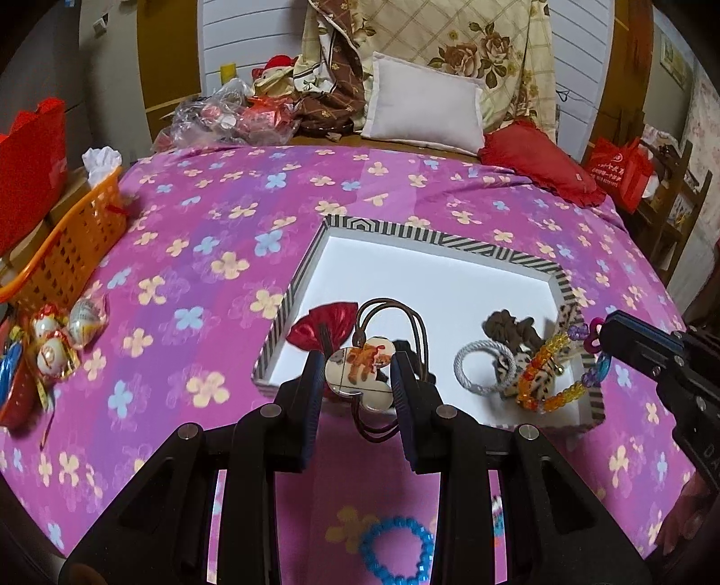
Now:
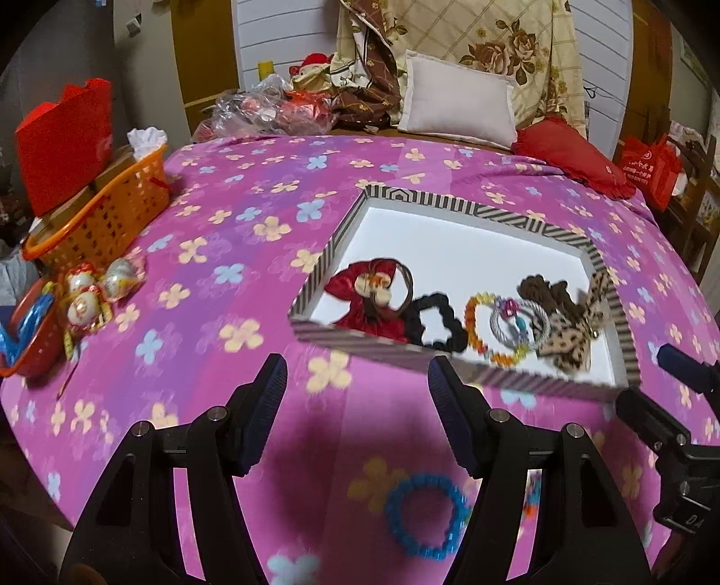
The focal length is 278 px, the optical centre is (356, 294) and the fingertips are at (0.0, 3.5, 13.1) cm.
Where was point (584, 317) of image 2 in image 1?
[550, 353]
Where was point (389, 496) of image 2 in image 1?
[363, 537]
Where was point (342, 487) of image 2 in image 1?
[320, 533]
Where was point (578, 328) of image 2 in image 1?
[544, 368]
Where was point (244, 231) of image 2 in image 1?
[202, 269]
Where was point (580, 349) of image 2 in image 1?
[544, 390]
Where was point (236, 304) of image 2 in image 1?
[199, 354]
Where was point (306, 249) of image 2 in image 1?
[265, 289]
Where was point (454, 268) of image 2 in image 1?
[420, 302]
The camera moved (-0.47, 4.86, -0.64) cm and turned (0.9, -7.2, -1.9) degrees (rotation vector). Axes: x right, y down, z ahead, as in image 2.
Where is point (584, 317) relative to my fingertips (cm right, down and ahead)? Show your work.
Match in image 1: (550, 353)
Lens distortion: too large to triangulate
Estimated depth ≈ 21.1 cm
Right of the camera ≈ 23.3 cm
Down from the camera ≈ 2.3 cm
From the fingertips = (right, down, depth) - fingertips = (23.3, 2.3, 21.1) - (0.0, 3.5, 13.1) = (23.3, -1.2, 8.0) cm
If I closed now, would that point be between the fingertips? no
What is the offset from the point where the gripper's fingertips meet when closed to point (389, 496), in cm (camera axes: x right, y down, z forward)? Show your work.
Match in image 1: (363, 537)
Lens distortion: too large to triangulate
Estimated depth ≈ 14.8 cm
Right of the camera ≈ 2.2 cm
Down from the camera ≈ 13.4 cm
From the fingertips = (right, down, depth) - fingertips = (2.2, 13.4, 14.8) - (0.0, 3.5, 13.1) = (2.2, 9.9, 1.7) cm
If I closed now, would that point be between the fingertips? no
